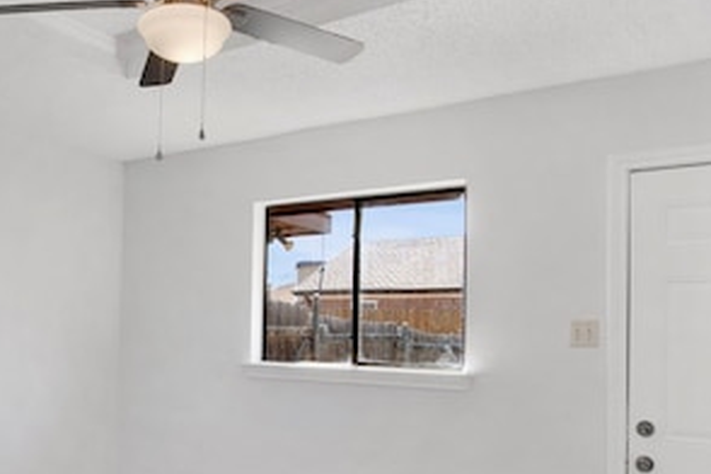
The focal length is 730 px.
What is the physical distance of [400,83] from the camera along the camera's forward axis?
11.1ft

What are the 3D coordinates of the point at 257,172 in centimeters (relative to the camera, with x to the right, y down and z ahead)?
(-59, -36, 425)

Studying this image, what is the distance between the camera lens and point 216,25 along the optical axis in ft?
6.41

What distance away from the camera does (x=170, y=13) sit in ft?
6.16

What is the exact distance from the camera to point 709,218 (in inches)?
124

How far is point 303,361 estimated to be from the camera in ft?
13.5

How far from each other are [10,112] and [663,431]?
3440 millimetres

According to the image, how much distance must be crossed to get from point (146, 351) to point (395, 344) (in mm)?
1670

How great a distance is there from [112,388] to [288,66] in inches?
100

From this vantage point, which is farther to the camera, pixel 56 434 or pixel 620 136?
pixel 56 434

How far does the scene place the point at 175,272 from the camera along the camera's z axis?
4.46 meters

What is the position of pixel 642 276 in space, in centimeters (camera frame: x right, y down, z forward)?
(113, 18, 323)

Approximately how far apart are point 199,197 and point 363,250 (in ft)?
3.67

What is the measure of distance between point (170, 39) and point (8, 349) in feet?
8.76

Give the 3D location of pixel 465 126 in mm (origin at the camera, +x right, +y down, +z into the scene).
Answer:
(485, -500, 3678)

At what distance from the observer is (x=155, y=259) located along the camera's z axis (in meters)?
4.55

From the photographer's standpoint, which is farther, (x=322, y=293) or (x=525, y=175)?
(x=322, y=293)

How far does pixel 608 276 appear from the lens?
327 cm

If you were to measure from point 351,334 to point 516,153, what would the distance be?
125cm

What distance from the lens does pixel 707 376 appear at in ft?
10.1

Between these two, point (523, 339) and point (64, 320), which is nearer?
point (523, 339)
